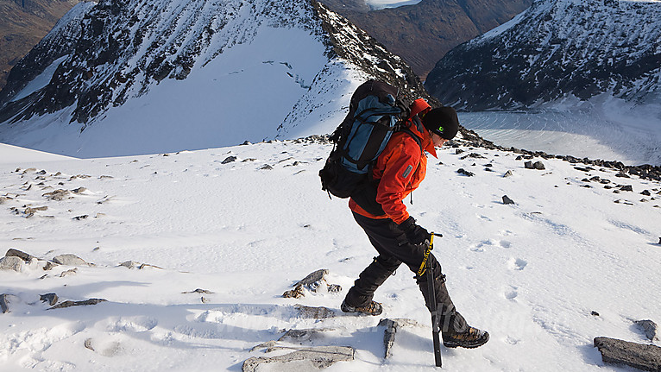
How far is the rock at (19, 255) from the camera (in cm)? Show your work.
Edge pixels: (7, 250), (37, 258)
True span ≈ 36.5 cm
Span in pixels = sqrt((37 - 7)^2 + (258 - 250)^2) = 31 px
Focal length ≈ 410 px
Distance from the camera = focal length * true span / span in pixels = 410 * 36.5 / 31 = 482.7 cm
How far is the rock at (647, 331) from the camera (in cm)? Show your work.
Edge pixels: (639, 320), (656, 340)
True span ≈ 26.4 cm
Span in pixels = sqrt((656 - 639)^2 + (340 - 320)^2) = 26 px
Distance from the camera = focal length * true span / span in pixels = 410 * 26.4 / 26 = 416.3 cm
